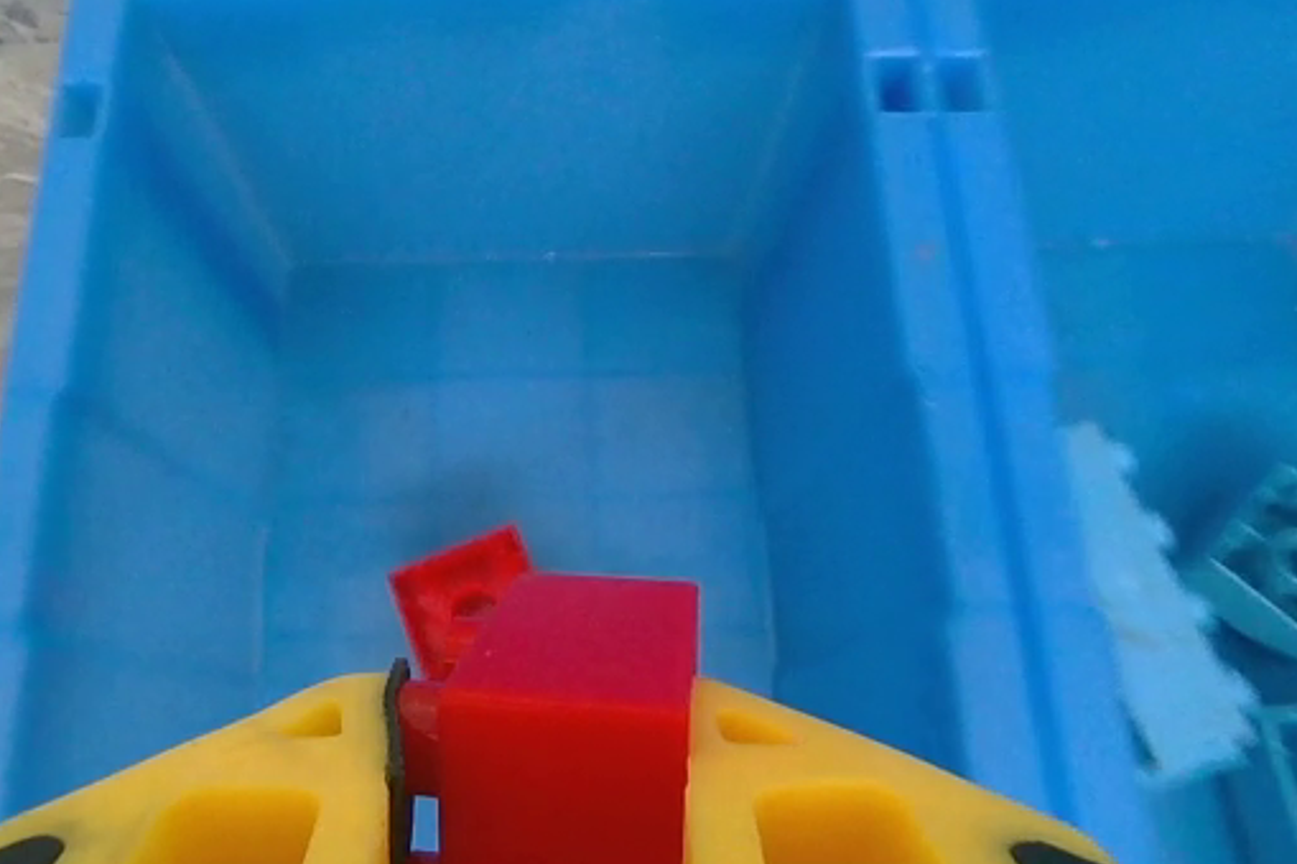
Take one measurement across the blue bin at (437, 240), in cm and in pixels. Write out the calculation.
Actual size ≈ 14.9 cm
Edges: (3, 417), (971, 351)
Size in the image = √((971 − 3)² + (417 − 351)²) = 970 px
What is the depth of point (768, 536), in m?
0.24
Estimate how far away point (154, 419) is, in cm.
18.8
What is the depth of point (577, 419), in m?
0.26
